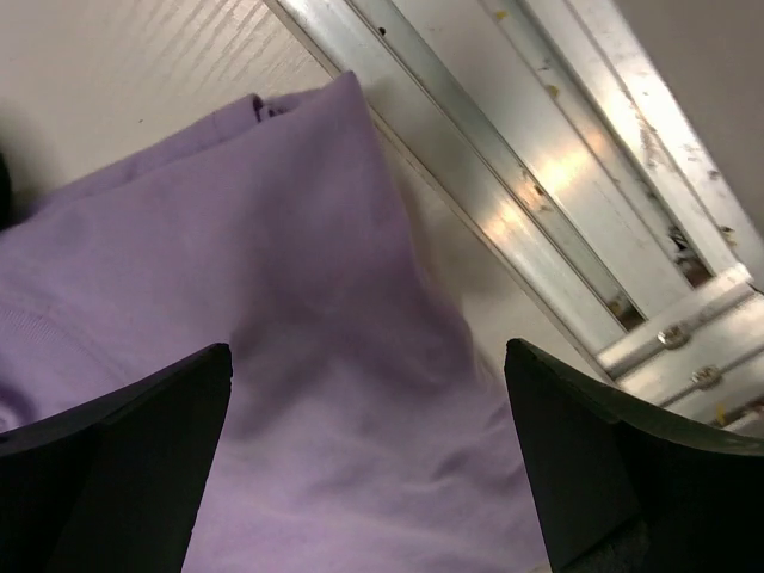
Does the direction the gripper faces take it within 50 mm of the purple shirt near x=299, y=359? -> yes
Suppose you drive the end effector forward by 20 mm. Would you still come up short of the aluminium rail near x=537, y=192? -> yes
Looking down the gripper's axis, how far ahead of the tips is the purple shirt near x=299, y=359 in millimeters? -> Looks like 6 mm.
For the aluminium rail near x=537, y=192, what's the left/right correction for the gripper in millimeters? -> Roughly 61 mm to the right.
